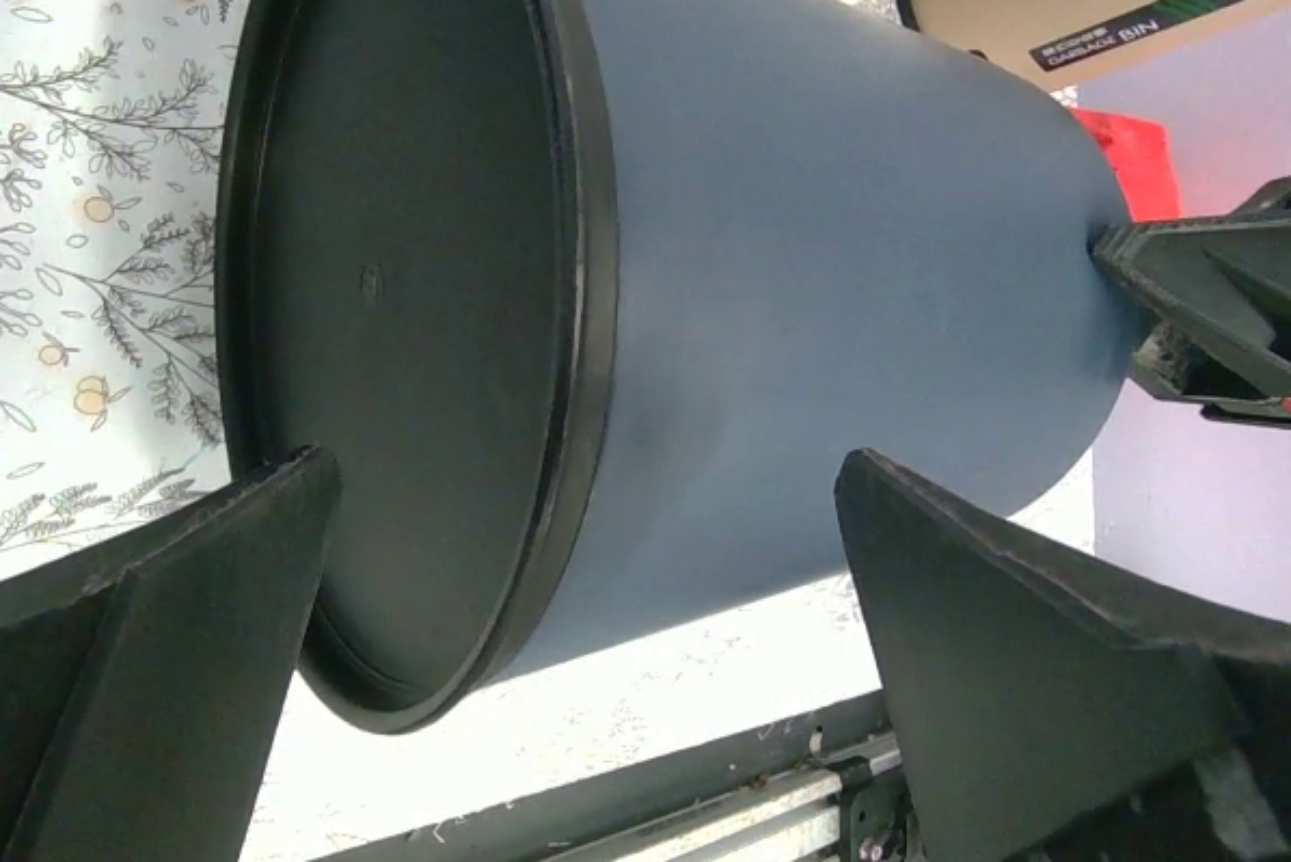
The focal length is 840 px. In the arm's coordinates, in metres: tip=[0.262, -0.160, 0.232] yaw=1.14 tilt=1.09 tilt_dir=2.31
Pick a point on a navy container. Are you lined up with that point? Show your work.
Navy container: at (612, 230)
Spot straight below the gripper: (570, 459)
Gap right in the image ~ 0.002 m
Gap up in the image ~ 0.041 m
Image right, in the arm's axes = (cos(yaw), sin(yaw)) = (cos(1.14), sin(1.14)) = (0.418, 0.909)
Image up, in the arm's axes = (-sin(yaw), cos(yaw)) = (-0.909, 0.418)
Move = gap right * image right + gap up * image up = 0.002 * (0.418, 0.909) + 0.041 * (-0.909, 0.418) = (-0.036, 0.019) m
Target = tip + move = (0.262, -0.160) + (-0.036, 0.019) = (0.226, -0.141) m
Distance to move = sqrt((-0.036)**2 + 0.019**2) = 0.041 m
Lined up (within 0.02 m)? 0.041 >= 0.02, so no
